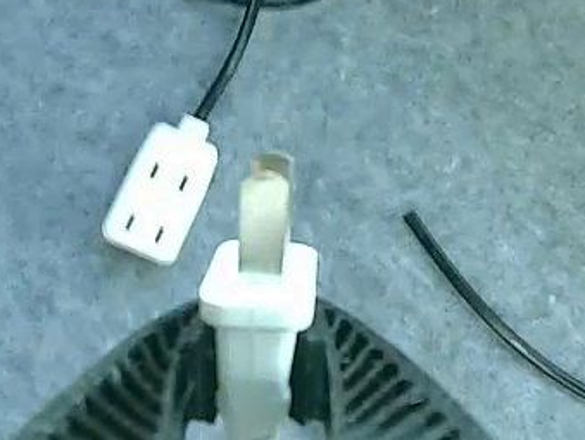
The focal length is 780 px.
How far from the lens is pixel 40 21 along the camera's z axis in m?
0.32

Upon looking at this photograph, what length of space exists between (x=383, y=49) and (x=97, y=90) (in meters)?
0.12

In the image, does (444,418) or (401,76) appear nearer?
(444,418)

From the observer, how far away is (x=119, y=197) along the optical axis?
294 mm

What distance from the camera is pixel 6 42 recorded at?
316 millimetres

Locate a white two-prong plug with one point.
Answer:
[256, 290]

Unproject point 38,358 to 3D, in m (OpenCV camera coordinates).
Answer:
(-0.097, 0.053, 0.306)

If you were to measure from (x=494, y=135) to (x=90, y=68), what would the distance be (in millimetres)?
173

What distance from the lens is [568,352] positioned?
0.33 m

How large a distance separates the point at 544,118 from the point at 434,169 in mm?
55

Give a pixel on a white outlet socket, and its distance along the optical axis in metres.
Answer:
(159,194), 0.295 metres

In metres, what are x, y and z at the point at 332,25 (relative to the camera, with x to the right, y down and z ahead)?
(0.017, -0.084, 0.331)

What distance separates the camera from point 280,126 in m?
0.33

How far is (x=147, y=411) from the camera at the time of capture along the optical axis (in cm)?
10.0

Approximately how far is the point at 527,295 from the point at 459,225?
4.1 centimetres

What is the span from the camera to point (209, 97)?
311 mm

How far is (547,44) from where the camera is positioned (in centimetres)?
33.9
